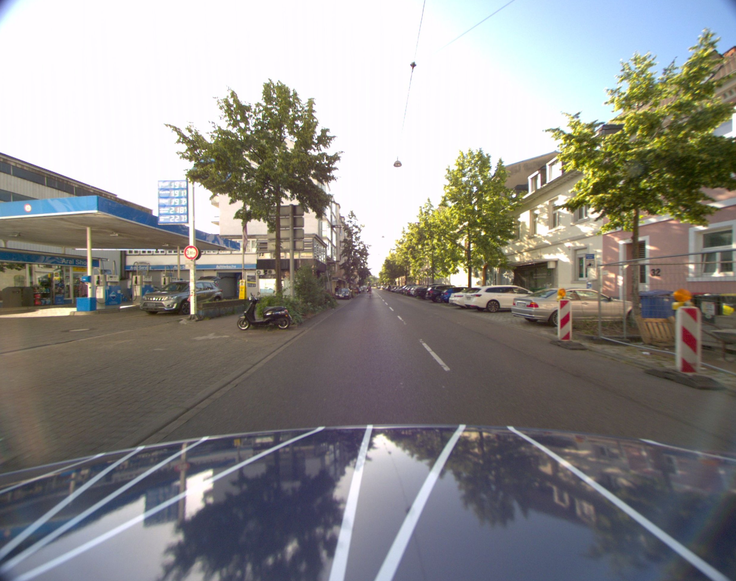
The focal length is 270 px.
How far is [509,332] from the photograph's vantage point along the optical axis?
977cm

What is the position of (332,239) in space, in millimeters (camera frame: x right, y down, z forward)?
(-5942, -8648, 46661)

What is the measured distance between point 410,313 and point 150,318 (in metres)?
13.0

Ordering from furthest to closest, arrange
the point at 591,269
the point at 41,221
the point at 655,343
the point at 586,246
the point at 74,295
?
the point at 74,295, the point at 586,246, the point at 591,269, the point at 41,221, the point at 655,343

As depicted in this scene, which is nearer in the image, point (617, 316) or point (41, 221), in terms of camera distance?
point (617, 316)

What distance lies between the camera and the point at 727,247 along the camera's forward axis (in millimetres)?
9883

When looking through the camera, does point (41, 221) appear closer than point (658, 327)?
No

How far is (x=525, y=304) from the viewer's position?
995 cm

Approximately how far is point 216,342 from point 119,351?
216 centimetres

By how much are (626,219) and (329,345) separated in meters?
10.2

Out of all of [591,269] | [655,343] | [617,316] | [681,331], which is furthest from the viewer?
[591,269]

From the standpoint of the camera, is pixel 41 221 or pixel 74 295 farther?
pixel 74 295

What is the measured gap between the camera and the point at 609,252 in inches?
558

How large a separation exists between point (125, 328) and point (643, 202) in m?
16.5

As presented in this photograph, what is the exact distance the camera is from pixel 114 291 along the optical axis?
13.7 m

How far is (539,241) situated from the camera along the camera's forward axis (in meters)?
20.1

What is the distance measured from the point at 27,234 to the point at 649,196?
25078 mm

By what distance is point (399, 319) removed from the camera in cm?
1339

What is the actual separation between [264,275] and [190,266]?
8.07 m

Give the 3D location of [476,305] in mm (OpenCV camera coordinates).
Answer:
(5901, 811, 14827)

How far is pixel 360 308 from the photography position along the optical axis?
19790 millimetres

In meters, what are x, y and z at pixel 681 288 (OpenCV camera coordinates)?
(12.55, -0.06, 10.82)

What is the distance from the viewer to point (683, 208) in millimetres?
6282
